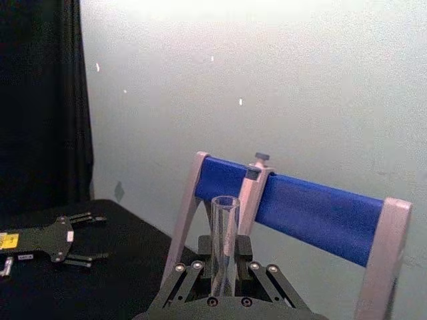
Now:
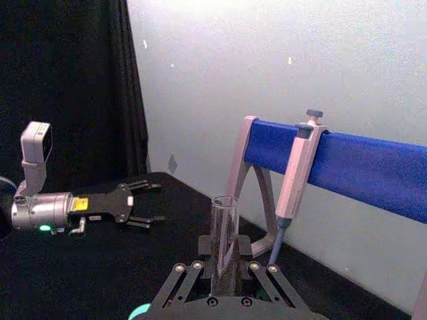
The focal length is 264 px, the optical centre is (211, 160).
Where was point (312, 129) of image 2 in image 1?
[260, 171]
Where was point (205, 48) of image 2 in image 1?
[158, 79]
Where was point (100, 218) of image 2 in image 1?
[32, 257]
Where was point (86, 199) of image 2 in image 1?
[16, 235]
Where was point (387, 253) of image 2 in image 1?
[326, 284]
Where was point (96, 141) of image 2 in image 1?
[33, 164]
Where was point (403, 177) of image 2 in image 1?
[338, 220]
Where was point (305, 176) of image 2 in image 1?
[253, 215]
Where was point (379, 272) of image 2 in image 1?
[319, 303]
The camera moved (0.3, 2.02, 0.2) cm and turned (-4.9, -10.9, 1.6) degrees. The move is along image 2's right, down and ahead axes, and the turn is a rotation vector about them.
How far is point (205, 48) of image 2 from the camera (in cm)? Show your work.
Match in image 1: (158, 79)
Lens distortion: small
With the camera's turn undone = (158, 79) rotated by (4.9, 10.9, -1.6) degrees = (206, 56)
Parallax in y = 56 − 48 = 8 px, too small to triangulate
Depth ≈ 64.5 cm
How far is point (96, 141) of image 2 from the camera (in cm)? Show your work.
Match in image 1: (33, 164)
Lens distortion: small
With the camera's turn undone = (33, 164) rotated by (4.9, 10.9, -1.6) degrees = (98, 146)
Parallax in y = 146 − 141 = 5 px, too small to triangulate
Depth ≈ 99.8 cm
